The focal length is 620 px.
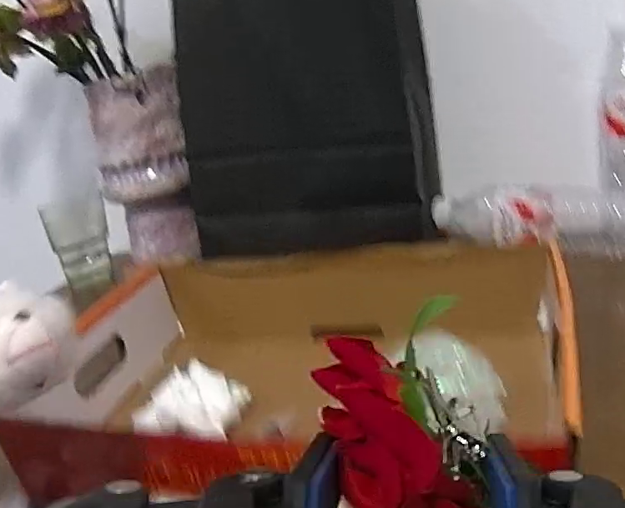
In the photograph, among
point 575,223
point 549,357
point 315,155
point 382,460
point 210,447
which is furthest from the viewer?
point 315,155

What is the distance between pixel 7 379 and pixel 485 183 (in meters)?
0.58

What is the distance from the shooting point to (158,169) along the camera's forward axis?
70.7 centimetres

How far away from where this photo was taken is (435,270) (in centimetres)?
46.1

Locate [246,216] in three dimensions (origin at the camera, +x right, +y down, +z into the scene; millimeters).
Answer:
(-72, -41, 675)

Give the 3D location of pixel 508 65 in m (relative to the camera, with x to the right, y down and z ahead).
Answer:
(0.207, -0.209, 0.631)

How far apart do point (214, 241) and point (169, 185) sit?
0.09 m

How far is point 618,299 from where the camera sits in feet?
1.58

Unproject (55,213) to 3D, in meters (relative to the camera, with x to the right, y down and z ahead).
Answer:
(-0.323, -0.055, 0.731)

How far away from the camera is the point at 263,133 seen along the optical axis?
2.100 feet

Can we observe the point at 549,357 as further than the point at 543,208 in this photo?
No

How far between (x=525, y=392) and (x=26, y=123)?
2.843 ft

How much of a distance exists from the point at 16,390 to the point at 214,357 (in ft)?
0.95

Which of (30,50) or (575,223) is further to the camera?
(30,50)

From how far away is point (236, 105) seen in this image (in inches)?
25.23

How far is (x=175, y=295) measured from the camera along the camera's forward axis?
1.787 feet

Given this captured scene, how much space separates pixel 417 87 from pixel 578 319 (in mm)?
281

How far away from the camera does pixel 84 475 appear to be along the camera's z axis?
0.32m

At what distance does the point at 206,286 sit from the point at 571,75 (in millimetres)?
434

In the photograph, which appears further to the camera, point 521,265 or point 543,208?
point 543,208

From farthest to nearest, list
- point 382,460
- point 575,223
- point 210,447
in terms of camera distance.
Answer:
1. point 575,223
2. point 210,447
3. point 382,460

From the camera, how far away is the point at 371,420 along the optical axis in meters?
0.13

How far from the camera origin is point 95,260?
0.76 m
